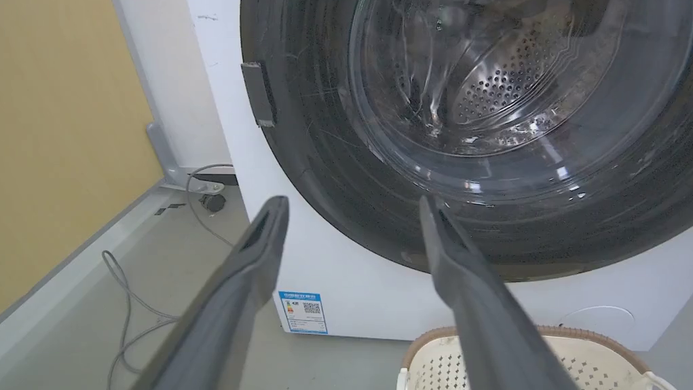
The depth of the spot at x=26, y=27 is 645 millimetres.
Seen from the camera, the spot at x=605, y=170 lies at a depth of 326 millimetres.
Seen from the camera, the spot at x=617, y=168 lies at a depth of 316 millimetres.
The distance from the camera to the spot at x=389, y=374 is 555 millimetres.
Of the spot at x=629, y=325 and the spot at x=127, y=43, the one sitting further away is the spot at x=127, y=43.
